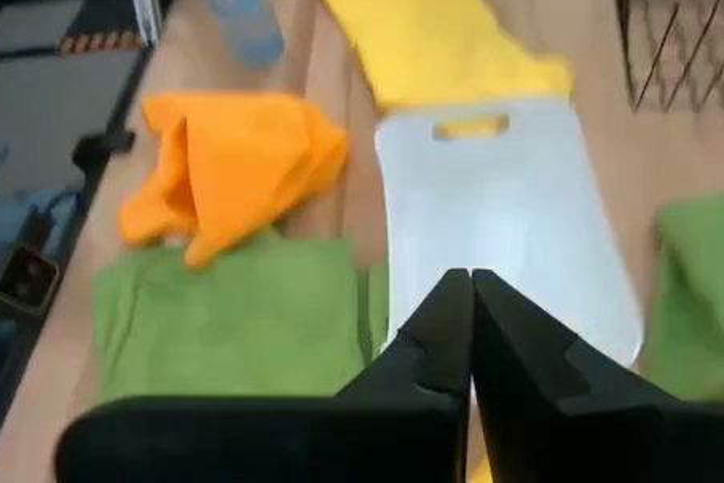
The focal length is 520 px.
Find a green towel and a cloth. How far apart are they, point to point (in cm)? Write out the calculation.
Green towel: at (254, 325), depth ≈ 34.9 cm
Cloth: at (254, 150), depth ≈ 36.9 cm
Offset in the image plane ≈ 12.1 cm
Depth offset = 36.9 - 34.9 = 2.0 cm
Total distance = sqrt(offset in the image plane^2 + depth offset^2) = sqrt(12.1^2 + 2.0^2) = 12.3 cm
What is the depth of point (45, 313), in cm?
39.2
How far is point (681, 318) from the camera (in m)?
0.316
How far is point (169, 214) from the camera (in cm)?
39.7
